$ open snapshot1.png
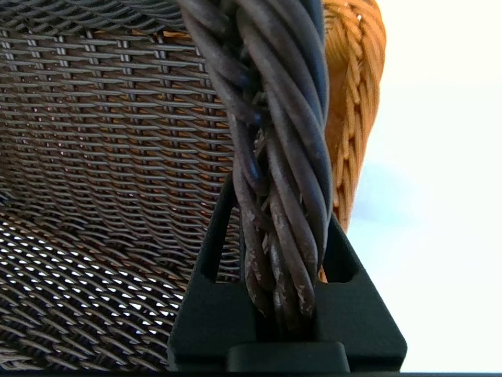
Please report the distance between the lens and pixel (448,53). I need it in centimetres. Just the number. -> 25.7
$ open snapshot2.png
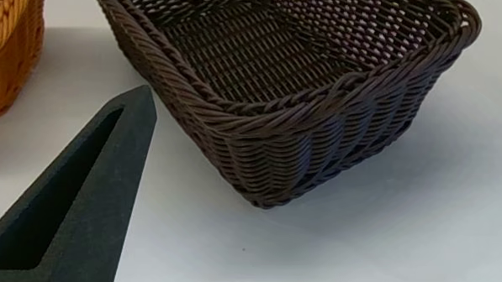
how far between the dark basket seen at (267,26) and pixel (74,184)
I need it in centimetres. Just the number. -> 43.0
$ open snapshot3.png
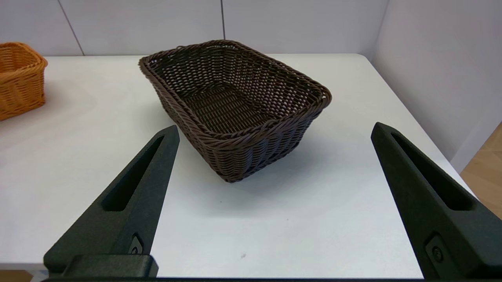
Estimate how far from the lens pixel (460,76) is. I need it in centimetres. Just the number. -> 39.1
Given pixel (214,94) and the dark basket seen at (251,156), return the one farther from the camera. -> pixel (214,94)
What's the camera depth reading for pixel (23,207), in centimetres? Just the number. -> 33.4
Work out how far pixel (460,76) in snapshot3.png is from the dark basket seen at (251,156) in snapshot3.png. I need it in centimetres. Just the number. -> 35.4
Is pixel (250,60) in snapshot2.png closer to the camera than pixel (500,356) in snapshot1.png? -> no
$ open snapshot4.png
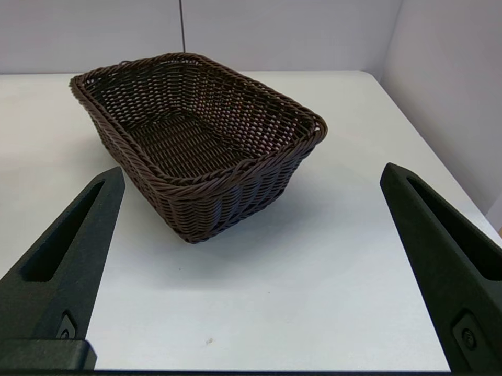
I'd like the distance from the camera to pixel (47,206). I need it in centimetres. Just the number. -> 39.0
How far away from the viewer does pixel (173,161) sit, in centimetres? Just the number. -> 44.6
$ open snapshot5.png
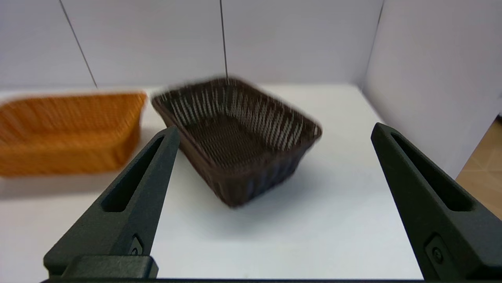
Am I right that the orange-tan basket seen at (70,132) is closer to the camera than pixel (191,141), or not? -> no
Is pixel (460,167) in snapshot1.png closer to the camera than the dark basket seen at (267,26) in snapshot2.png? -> yes
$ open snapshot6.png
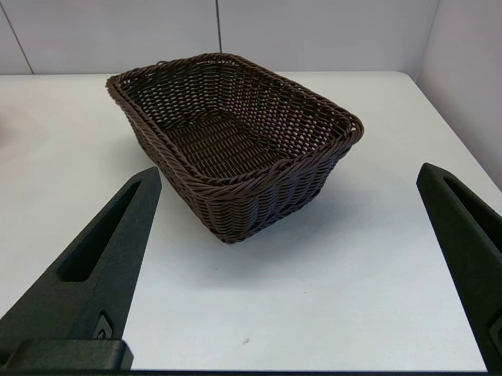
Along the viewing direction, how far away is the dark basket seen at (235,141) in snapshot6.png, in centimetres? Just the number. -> 49.0
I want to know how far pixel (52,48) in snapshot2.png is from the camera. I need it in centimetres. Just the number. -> 54.7
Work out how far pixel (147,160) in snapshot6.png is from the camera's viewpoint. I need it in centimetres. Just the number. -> 48.8
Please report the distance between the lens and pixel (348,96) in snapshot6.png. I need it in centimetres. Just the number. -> 63.4
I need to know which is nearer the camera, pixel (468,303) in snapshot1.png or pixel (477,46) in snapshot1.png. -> pixel (477,46) in snapshot1.png
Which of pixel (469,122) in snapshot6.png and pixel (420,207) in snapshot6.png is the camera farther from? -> pixel (469,122) in snapshot6.png
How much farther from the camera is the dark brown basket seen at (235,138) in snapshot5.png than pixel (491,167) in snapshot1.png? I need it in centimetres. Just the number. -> 26.7
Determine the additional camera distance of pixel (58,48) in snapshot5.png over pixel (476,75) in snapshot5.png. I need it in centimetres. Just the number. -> 35.5
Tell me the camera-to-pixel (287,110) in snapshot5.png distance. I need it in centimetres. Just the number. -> 44.1
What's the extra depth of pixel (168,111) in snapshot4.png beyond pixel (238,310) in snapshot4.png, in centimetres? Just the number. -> 23.8
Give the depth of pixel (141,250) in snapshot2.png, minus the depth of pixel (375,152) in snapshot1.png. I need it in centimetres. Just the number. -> 5.5
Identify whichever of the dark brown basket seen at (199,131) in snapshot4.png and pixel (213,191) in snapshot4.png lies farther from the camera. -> dark brown basket seen at (199,131) in snapshot4.png
